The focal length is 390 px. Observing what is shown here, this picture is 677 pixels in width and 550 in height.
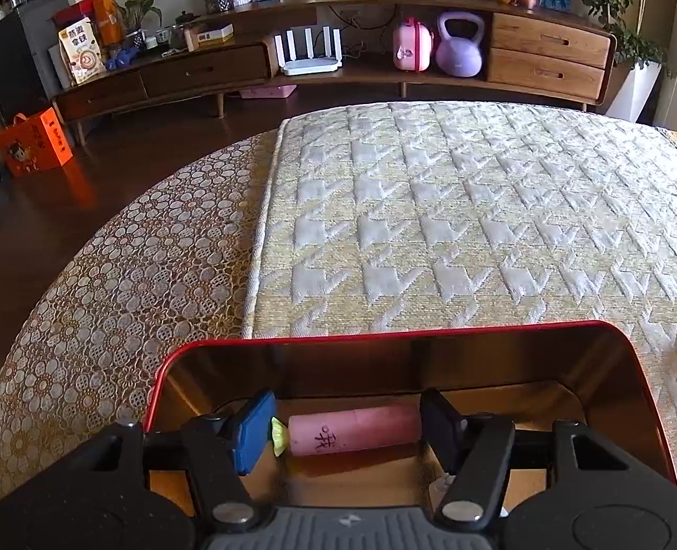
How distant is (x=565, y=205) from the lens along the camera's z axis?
0.274 metres

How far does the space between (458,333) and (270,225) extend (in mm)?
179

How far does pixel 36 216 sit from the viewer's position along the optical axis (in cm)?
129.5

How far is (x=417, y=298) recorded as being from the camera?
0.223 metres

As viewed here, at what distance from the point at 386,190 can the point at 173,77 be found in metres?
1.528

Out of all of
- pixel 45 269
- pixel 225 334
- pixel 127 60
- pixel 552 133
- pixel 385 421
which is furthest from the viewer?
pixel 127 60

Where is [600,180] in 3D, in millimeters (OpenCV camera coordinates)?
(241, -92, 297)

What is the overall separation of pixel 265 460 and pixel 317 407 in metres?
0.035

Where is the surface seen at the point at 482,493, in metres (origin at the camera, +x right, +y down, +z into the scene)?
(0.027, 0.040, 0.061)

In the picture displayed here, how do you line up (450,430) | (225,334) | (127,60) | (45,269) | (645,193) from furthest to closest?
(127,60) > (45,269) > (645,193) > (225,334) > (450,430)

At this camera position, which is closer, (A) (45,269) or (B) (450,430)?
(B) (450,430)

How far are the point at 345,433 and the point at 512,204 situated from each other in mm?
221

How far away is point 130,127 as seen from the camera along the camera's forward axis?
166.8 centimetres

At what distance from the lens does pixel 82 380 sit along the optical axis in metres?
0.205

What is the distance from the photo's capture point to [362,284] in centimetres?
23.3

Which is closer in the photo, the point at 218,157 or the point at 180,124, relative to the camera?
the point at 218,157

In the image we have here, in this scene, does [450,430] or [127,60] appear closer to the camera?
[450,430]

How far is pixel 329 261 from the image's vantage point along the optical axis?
0.816 ft

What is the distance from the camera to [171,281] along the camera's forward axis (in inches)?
10.09

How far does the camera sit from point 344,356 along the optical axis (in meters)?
0.141

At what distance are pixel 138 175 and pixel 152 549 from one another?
61.18 inches

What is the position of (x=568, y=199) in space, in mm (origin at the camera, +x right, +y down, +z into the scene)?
(188, -65, 279)

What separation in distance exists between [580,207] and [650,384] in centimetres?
15.9
